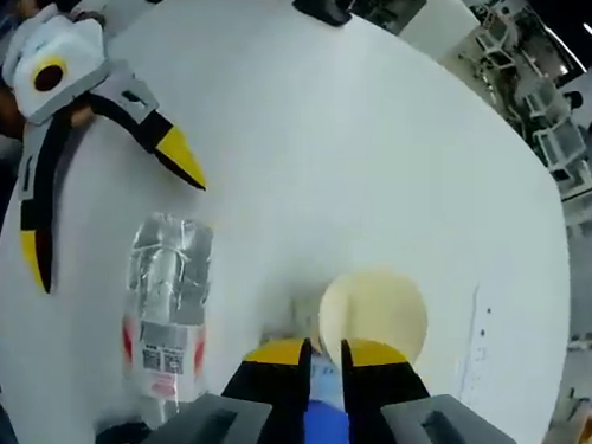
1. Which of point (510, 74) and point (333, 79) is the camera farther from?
point (510, 74)
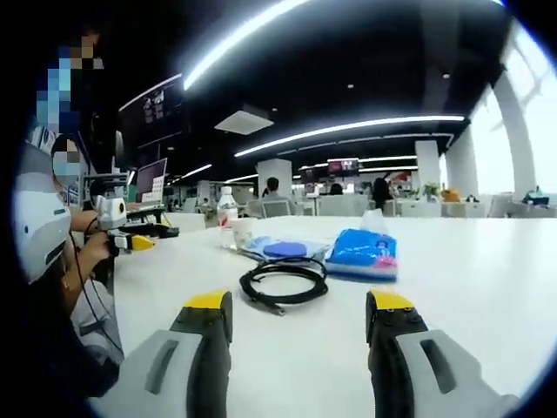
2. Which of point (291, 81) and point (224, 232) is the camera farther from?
point (291, 81)
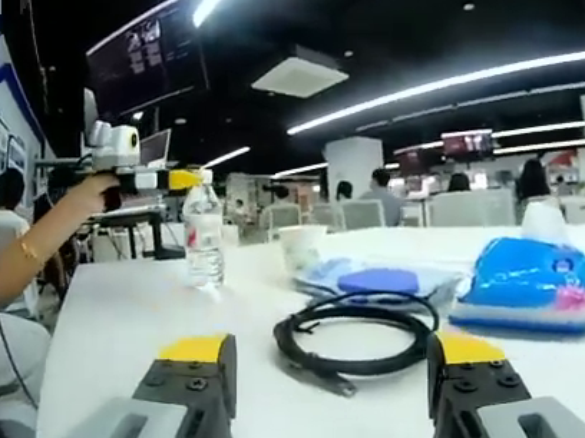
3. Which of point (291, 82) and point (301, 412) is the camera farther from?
point (291, 82)
